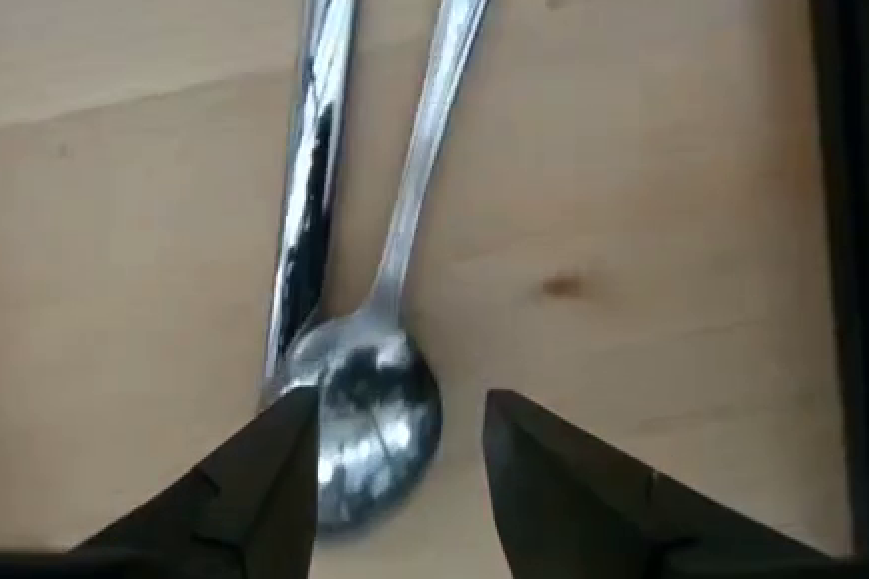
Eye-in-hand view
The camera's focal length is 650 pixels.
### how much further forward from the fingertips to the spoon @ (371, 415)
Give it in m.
0.031 meters.

